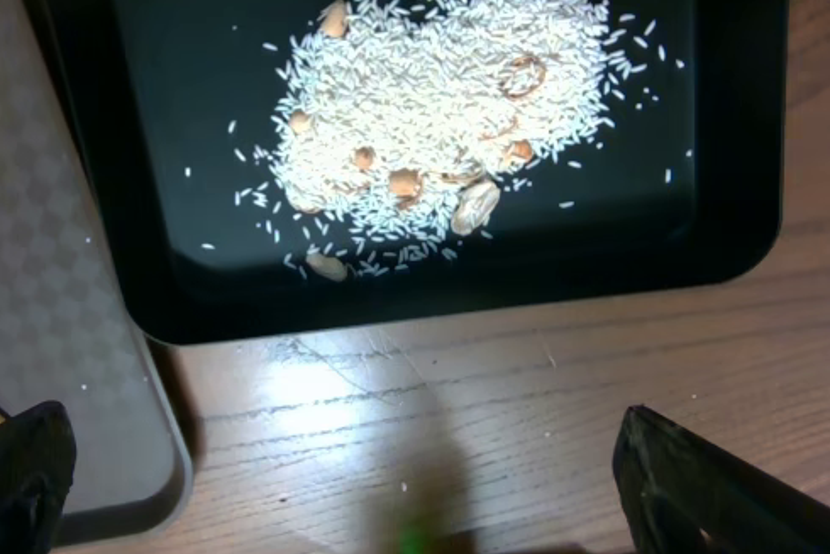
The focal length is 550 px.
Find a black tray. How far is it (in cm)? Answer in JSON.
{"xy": [163, 73], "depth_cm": 25.3}
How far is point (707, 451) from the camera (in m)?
0.07
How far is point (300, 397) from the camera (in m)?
0.29
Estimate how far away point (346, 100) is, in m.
0.24
